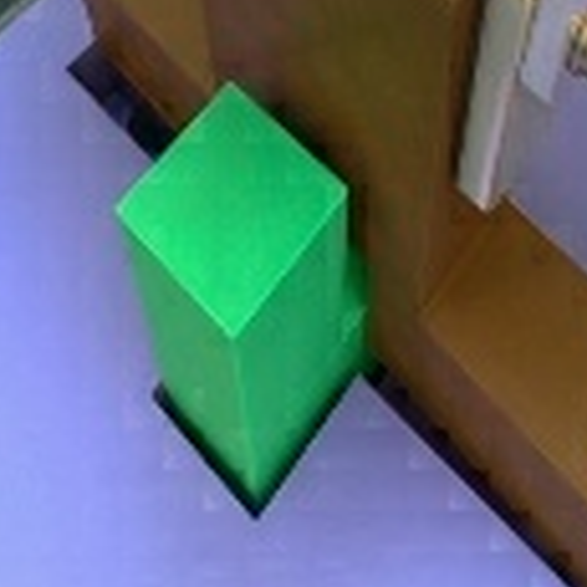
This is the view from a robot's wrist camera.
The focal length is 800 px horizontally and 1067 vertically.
How far does point x=303, y=410 lie from the point of view of this shot? About 177 mm from the camera.
depth from camera for point x=114, y=53 Around 226 mm.
Point x=370, y=109 further away than point x=533, y=267? No
For point x=329, y=278 and point x=196, y=99, which is farther from the camera? Point x=196, y=99, it's more distant.
